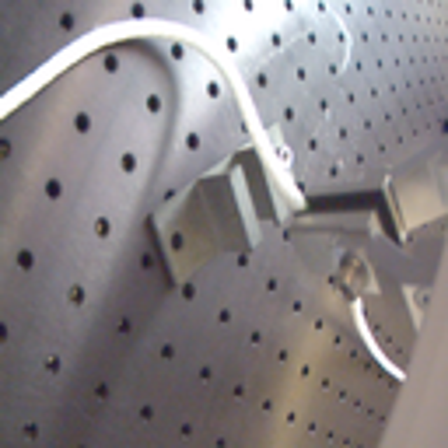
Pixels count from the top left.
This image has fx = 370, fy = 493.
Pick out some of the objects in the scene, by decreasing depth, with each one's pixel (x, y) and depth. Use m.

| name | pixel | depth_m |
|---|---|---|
| gray metal bracket | [222, 211] | 0.169 |
| white cable | [103, 36] | 0.143 |

